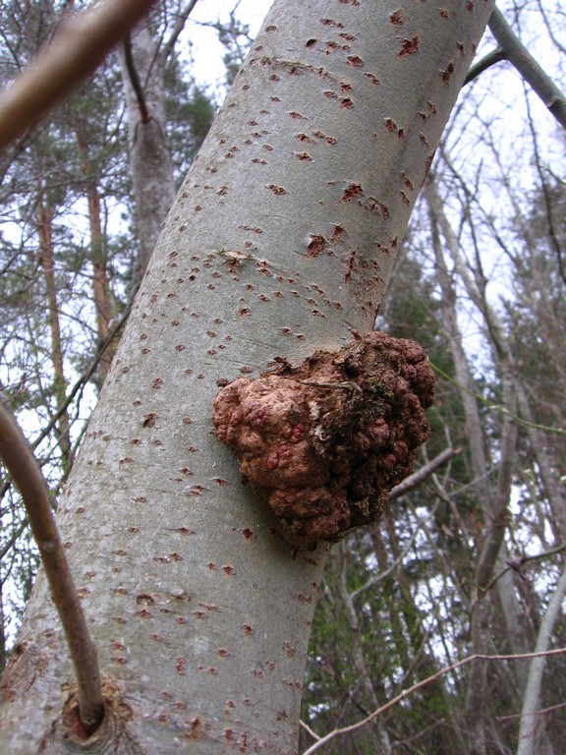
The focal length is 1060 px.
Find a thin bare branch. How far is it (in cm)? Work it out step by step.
Location: (135, 80)
Edge pixels: (126, 34), (145, 122)
Size in pixels = √((145 - 126)² + (122 - 34)²) = 90 px
True size ≈ 40.0 cm
Distance = focal length × true size / size in pixels = 1060 × 40.0 / 90 = 471.1 cm
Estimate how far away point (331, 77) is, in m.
2.836
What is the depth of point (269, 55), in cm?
289.5
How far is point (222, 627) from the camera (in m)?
2.561
